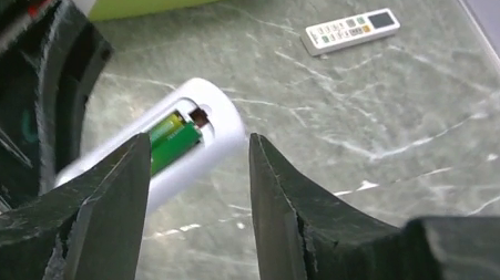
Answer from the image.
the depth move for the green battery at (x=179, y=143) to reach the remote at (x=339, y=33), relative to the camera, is farther
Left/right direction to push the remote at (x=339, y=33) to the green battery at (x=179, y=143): left.
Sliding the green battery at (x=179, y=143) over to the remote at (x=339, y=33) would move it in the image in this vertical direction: up.
